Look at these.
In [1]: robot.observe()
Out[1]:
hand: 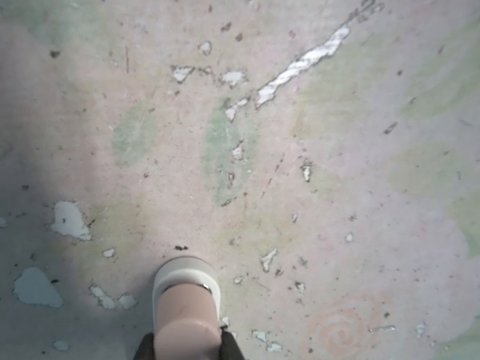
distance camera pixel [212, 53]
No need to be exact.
Maybe 0.08 m.
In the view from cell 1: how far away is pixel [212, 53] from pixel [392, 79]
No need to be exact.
About 0.06 m apart.
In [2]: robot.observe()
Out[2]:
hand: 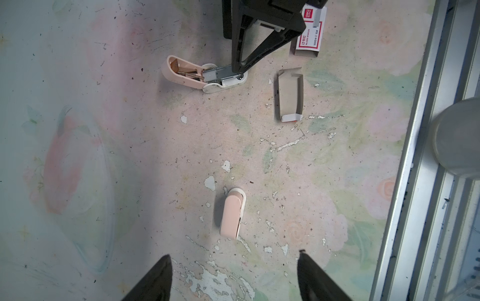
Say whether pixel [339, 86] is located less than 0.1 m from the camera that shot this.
No.
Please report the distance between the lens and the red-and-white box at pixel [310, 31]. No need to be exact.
It's roughly 0.22 m from the lens.
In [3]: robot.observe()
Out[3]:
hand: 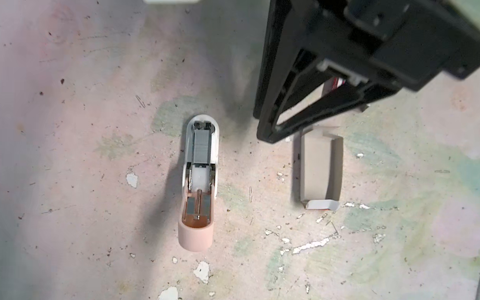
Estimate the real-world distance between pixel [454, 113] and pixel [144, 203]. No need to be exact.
Approximately 0.28 m.
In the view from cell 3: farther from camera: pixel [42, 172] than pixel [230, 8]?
No.
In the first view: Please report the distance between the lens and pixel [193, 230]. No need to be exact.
It's roughly 0.10 m from the lens.
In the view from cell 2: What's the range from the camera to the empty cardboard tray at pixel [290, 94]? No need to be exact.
Approximately 0.24 m.
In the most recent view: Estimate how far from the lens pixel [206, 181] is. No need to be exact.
Pixel [206, 181] sits about 0.20 m away.
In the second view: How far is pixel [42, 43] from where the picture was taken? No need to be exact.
Somewhere near 0.29 m.
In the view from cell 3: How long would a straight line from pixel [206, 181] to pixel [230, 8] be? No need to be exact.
Roughly 0.15 m in a straight line.
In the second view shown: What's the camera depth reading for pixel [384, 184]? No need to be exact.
I'd say 0.22 m.
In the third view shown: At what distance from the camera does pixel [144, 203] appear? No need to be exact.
About 0.21 m.
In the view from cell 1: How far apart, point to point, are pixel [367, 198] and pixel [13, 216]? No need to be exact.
The distance is about 0.13 m.
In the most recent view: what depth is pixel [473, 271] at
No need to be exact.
The depth is 0.24 m.
